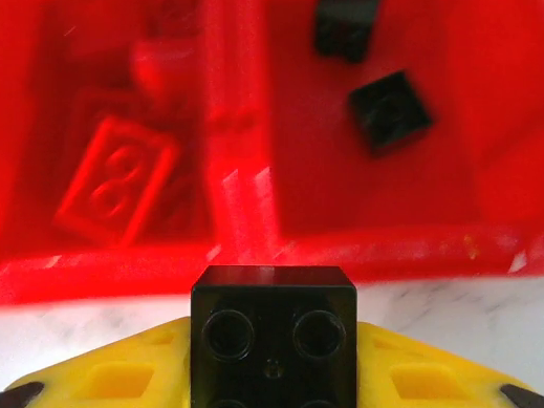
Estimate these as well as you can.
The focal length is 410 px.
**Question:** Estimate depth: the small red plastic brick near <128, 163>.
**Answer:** 17.3 cm

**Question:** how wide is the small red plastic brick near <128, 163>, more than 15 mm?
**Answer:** yes

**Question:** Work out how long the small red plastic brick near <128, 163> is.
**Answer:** 5.1 cm

